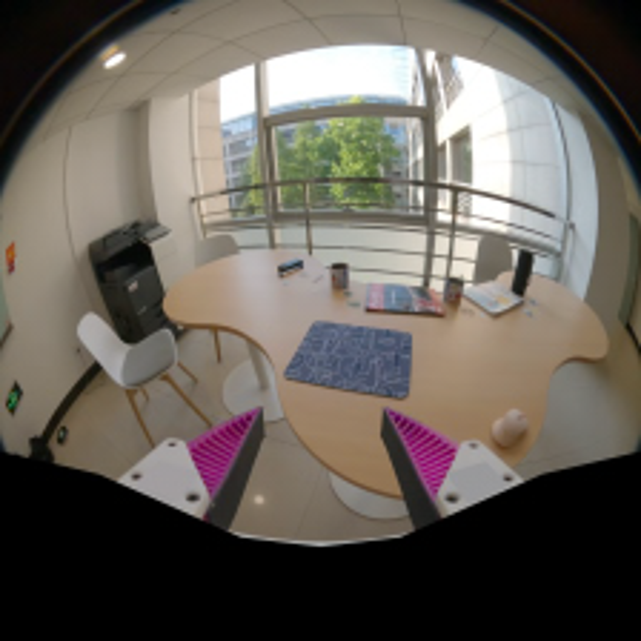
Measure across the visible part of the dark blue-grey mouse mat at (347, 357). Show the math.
Actual span ≈ 30.2 cm
Edges: (296, 350), (409, 366)
Span in pixels = √((409 - 296)² + (366 - 350)²) = 114 px
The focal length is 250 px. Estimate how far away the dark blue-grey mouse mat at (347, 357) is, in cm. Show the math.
Distance = focal length × actual span / span in pixels = 250 × 30.2 / 114 = 66.2 cm
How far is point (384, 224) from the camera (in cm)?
209.1
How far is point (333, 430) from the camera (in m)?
0.465
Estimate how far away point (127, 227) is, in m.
1.474
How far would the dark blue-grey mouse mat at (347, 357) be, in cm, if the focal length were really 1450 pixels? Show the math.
Distance = focal length × actual span / span in pixels = 1450 × 30.2 / 114 = 384.1 cm
